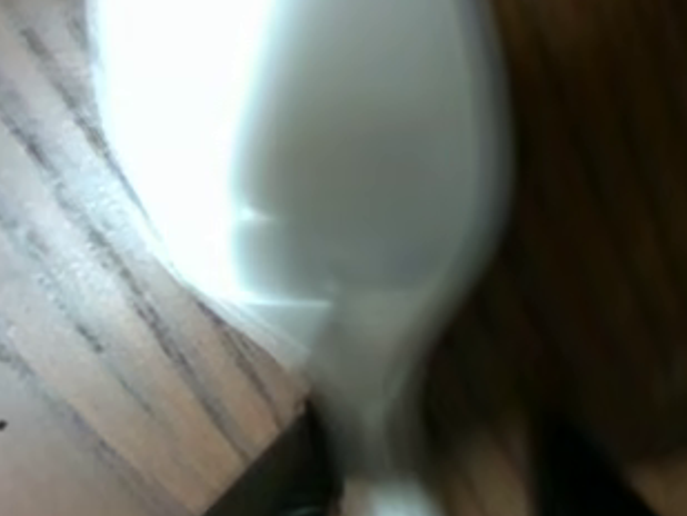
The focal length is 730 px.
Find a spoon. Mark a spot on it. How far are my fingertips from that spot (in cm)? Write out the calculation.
Where the fingertips would meet: pixel (417, 450), depth ≈ 9.5 cm
Spoon: pixel (301, 105), depth ≈ 7.3 cm
Forward = object depth − fingertip depth = 7.3 − 9.5 = -2.2 cm
Right of the fingertips ≈ -1.2 cm
Down from the fingertips ≈ -4.3 cm
Distance = √(forward² + right² + down²) = √((-2.2)² + (-1.2)² + (-4.3)²) = 5.0 cm
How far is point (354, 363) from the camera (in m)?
0.089
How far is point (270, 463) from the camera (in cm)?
7.5
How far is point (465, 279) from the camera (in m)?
0.084
